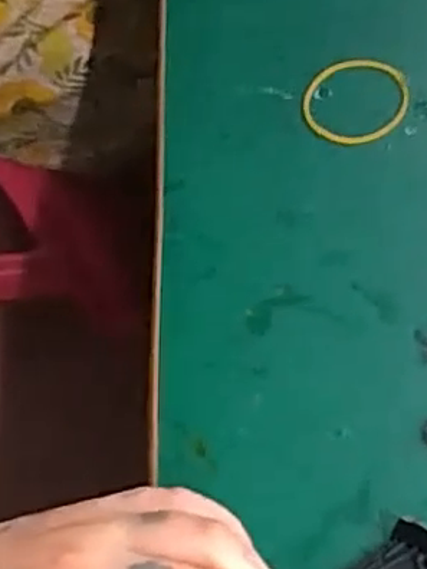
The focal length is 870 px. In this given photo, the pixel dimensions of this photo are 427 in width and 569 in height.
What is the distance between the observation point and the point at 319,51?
40.2 cm

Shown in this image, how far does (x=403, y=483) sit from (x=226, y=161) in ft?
0.521

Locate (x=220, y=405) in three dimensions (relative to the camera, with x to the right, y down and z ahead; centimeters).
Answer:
(0.3, 4.7, 33.9)

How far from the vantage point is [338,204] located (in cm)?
36.9

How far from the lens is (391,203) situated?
1.200 feet

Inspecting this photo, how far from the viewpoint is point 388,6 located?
0.405 m

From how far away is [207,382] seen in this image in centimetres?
34.4

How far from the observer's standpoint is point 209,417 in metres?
0.338

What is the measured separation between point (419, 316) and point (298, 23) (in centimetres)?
16.3

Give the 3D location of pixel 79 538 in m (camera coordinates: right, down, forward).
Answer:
(-0.043, 0.082, 0.289)

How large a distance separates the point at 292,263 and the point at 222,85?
0.102 m

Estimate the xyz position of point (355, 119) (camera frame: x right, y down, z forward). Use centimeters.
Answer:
(6.3, -7.3, 38.2)

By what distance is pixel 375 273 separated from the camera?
13.86 inches

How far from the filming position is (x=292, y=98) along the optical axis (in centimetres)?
39.5

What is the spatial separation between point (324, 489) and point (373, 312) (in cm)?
7.2

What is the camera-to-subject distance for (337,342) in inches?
13.48

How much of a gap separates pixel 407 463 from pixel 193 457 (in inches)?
3.11
